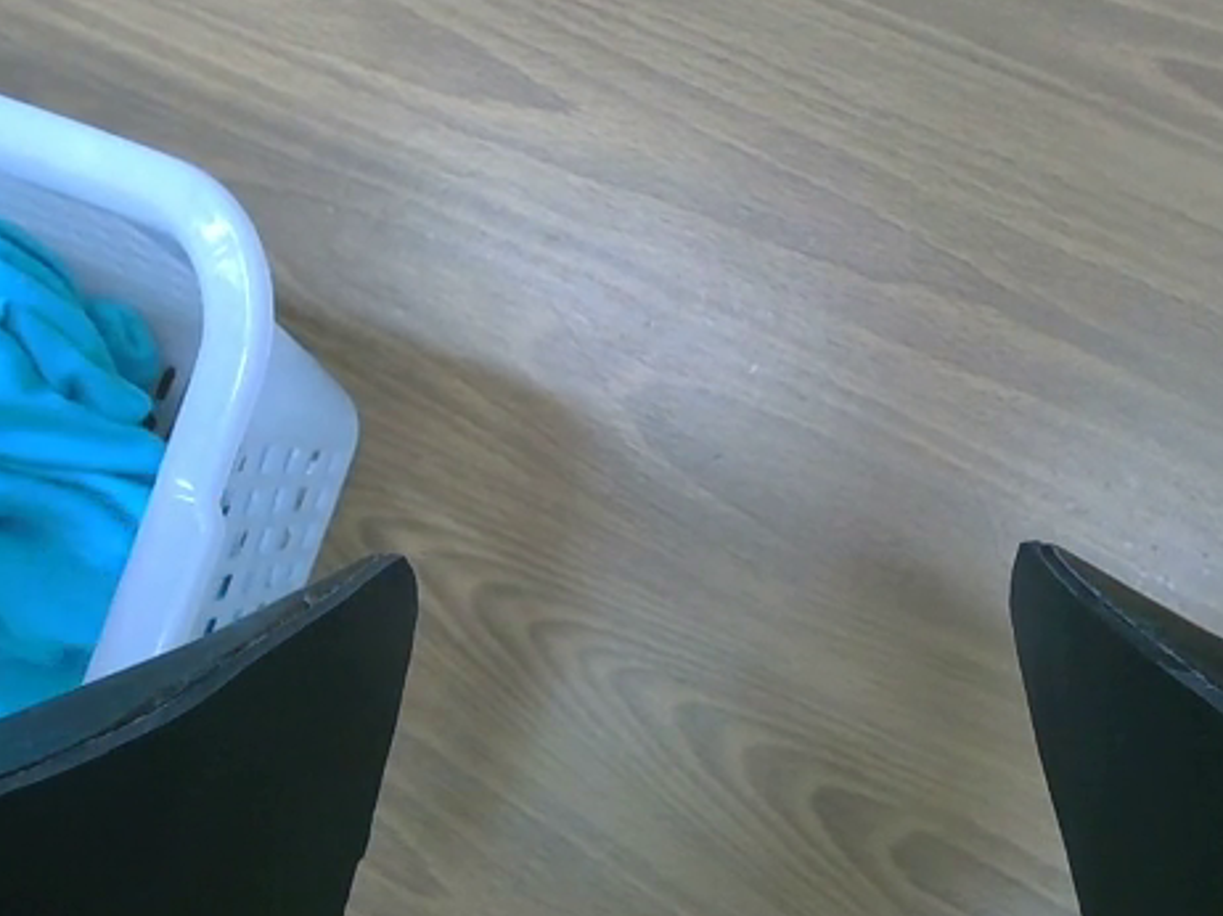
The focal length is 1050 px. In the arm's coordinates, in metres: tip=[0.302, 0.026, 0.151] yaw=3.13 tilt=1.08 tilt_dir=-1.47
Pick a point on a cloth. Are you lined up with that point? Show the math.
Cloth: at (27, 451)
Spot straight below the gripper: (828, 607)
Offset right in the image ≈ -0.195 m
Offset up in the image ≈ 0.041 m
Image right, in the arm's axes = (cos(yaw), sin(yaw)) = (cos(3.13), sin(3.13)) = (-1.000, 0.012)
Image up, in the arm's axes = (-sin(yaw), cos(yaw)) = (-0.012, -1.000)
Move = offset right × image right + offset up × image up = -0.195 × (-1.000, 0.012) + 0.041 × (-0.012, -1.000) = (0.195, -0.043) m
Goal = tip + move = (0.302, 0.026) + (0.195, -0.043) = (0.497, -0.017) m
Distance to move = √(0.195² + (-0.043)²) = 0.200 m
Lined up (within 0.02 m)? 0.200 ≥ 0.02, so no
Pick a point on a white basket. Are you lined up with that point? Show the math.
White basket: at (144, 226)
Spot straight below the gripper: (828, 607)
Offset right in the image ≈ -0.125 m
Offset up in the image ≈ 0.076 m
Image right, in the arm's axes = (cos(yaw), sin(yaw)) = (cos(3.13), sin(3.13)) = (-1.000, 0.012)
Image up, in the arm's axes = (-sin(yaw), cos(yaw)) = (-0.012, -1.000)
Move = offset right × image right + offset up × image up = -0.125 × (-1.000, 0.012) + 0.076 × (-0.012, -1.000) = (0.124, -0.077) m
Goal = tip + move = (0.302, 0.026) + (0.124, -0.077) = (0.426, -0.051) m
Distance to move = √(0.124² + (-0.077)²) = 0.146 m
Lined up (within 0.02 m)? 0.146 ≥ 0.02, so no
